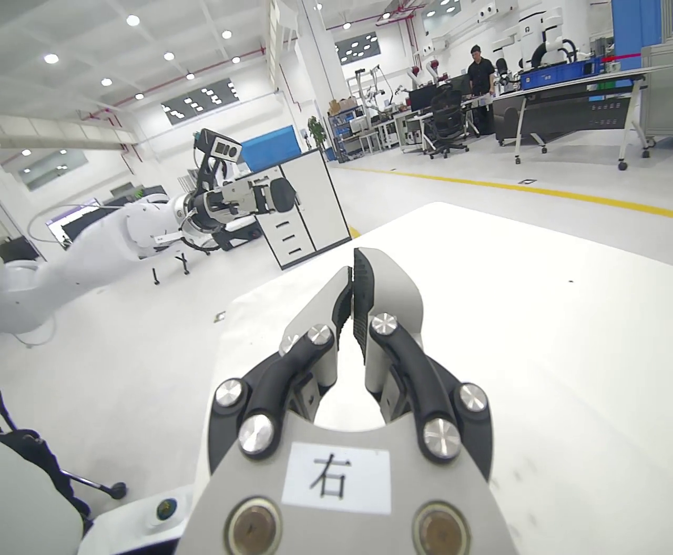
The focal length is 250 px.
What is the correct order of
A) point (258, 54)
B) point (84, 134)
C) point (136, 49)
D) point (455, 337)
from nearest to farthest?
point (455, 337), point (136, 49), point (84, 134), point (258, 54)

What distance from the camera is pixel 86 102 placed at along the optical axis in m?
4.24

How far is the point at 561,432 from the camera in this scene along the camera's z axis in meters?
0.18

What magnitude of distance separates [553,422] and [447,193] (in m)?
2.96

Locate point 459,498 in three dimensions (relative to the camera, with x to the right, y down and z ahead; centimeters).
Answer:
(2.3, 4.6, 4.6)

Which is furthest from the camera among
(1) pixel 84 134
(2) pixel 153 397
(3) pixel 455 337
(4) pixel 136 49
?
(1) pixel 84 134

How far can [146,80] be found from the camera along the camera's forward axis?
4.68 m

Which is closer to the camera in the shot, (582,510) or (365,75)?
(582,510)

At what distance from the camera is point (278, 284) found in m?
0.60

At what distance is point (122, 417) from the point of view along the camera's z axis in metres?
1.53

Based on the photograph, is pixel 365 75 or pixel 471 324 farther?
pixel 365 75

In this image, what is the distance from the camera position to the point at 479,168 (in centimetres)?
308.7

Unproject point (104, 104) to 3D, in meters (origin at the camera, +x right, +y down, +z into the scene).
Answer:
(-4.746, -3.169, 4.545)

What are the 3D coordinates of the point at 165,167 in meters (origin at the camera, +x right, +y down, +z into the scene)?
(-4.130, -2.265, 5.673)

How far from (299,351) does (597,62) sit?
10.588 feet

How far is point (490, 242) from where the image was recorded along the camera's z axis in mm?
426

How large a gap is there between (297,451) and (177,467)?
64.45 inches

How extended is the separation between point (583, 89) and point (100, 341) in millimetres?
5291

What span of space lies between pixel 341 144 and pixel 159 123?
4.20 meters

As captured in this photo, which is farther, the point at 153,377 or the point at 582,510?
the point at 153,377

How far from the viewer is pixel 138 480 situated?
1104 millimetres

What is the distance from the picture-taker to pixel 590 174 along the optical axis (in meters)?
1.98

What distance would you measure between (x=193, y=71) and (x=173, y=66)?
609 mm
